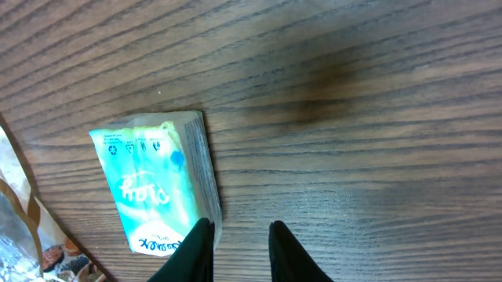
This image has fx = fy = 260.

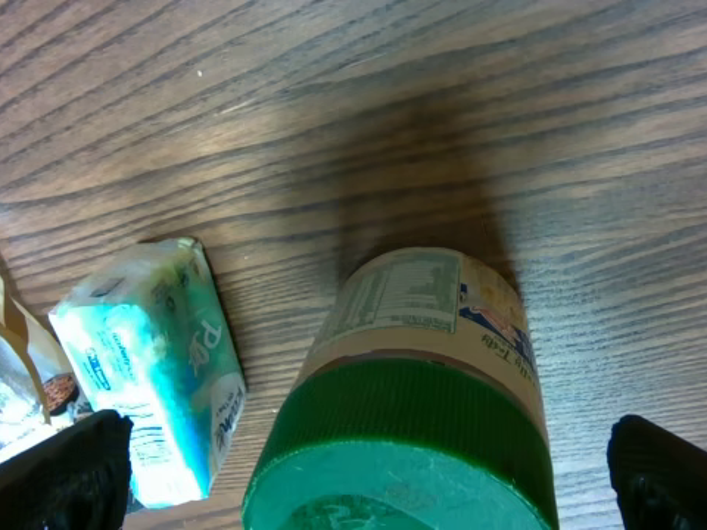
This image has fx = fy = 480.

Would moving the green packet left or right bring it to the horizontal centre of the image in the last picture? right
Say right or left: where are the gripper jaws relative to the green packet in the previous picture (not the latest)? right
